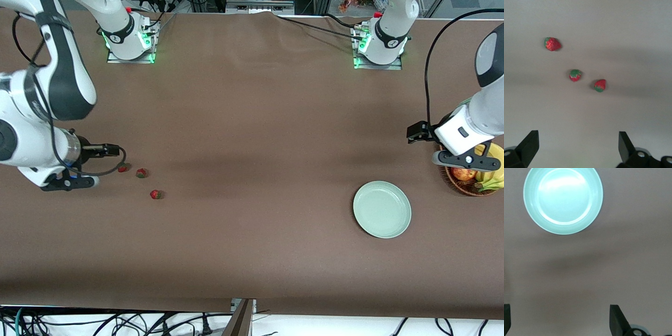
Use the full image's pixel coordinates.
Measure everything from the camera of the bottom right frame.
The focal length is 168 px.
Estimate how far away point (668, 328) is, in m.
0.544
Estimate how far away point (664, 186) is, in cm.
43.5
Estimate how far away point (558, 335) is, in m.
0.555
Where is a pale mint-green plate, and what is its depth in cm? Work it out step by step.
Position in the image: (563, 192)
Edge pixels: (523, 193), (603, 193)
Size in pixels = 603 - 523 = 80 px
Physical size ~ 19.9 cm
Depth = focal length * physical size / size in pixels = 168 * 19.9 / 80 = 41.8 cm
